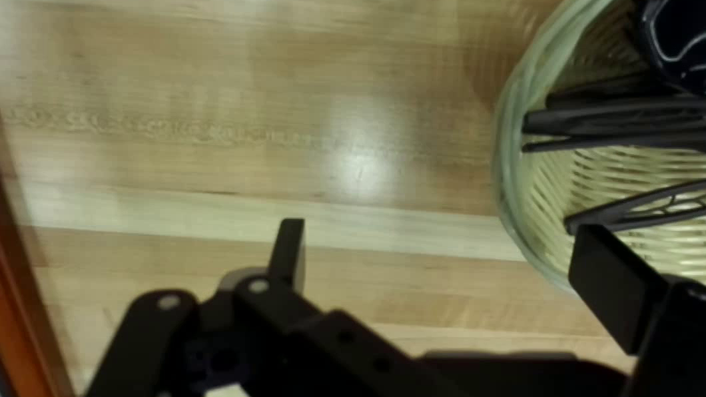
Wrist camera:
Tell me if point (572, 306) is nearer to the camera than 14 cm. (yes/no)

no

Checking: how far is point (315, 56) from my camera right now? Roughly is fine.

19 cm

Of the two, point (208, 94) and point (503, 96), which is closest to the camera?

point (503, 96)

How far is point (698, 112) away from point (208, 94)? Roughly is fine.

18 cm

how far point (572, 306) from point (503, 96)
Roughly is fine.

16 cm

